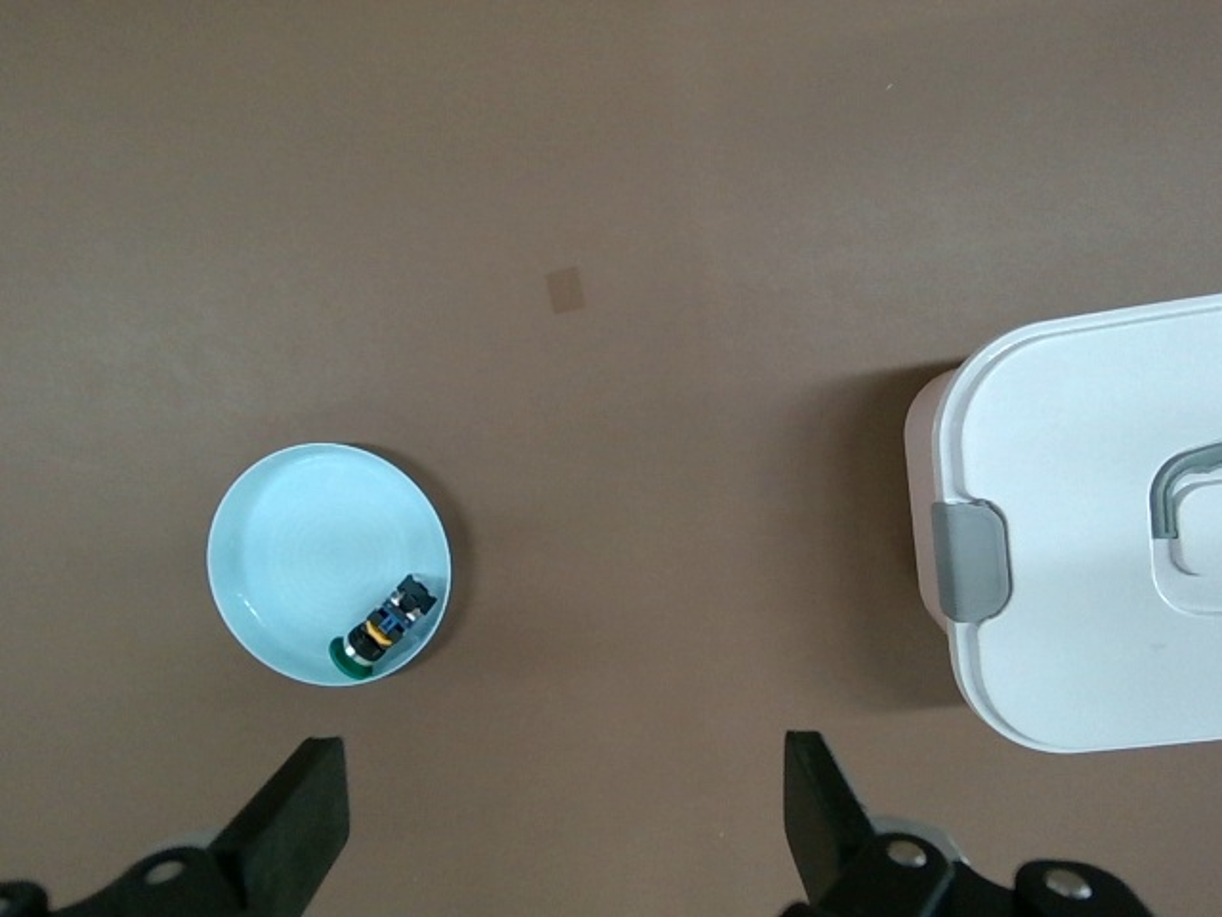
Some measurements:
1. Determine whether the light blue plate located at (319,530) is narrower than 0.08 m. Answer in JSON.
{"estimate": false}
